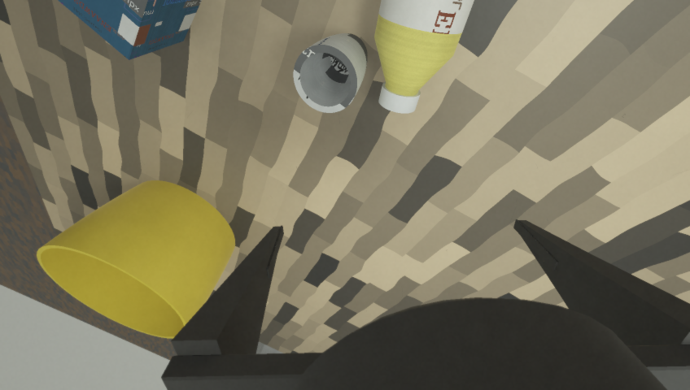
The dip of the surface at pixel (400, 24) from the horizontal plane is 22 deg.
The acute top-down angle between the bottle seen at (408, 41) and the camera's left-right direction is 81 deg.
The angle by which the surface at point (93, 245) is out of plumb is 1 deg.
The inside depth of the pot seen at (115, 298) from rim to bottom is 0.131 m.
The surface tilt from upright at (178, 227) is 5 deg.
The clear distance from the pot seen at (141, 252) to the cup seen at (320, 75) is 0.261 m.
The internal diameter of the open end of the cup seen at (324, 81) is 0.036 m.
